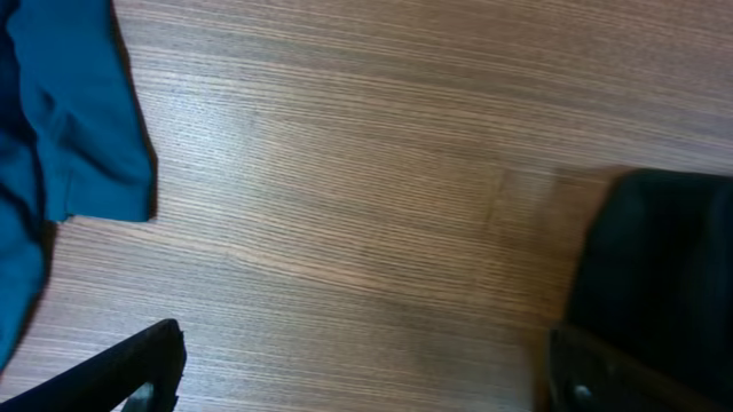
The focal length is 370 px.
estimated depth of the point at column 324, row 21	23.4 cm
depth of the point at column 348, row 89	23.8 cm
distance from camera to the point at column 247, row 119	23.7 cm
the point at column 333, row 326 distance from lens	24.9 cm
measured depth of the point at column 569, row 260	25.1 cm
